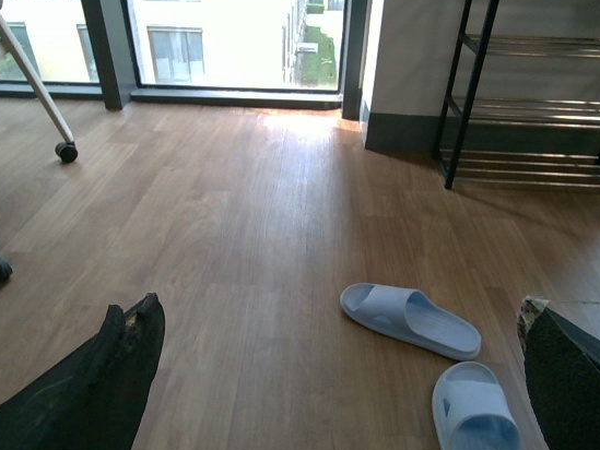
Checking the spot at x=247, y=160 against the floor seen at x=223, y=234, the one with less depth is the floor seen at x=223, y=234.
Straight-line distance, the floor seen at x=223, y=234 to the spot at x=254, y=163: 15 inches.
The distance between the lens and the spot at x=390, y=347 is 28 inches.
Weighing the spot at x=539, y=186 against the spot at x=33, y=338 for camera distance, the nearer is the spot at x=33, y=338.
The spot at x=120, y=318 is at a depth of 3 inches.
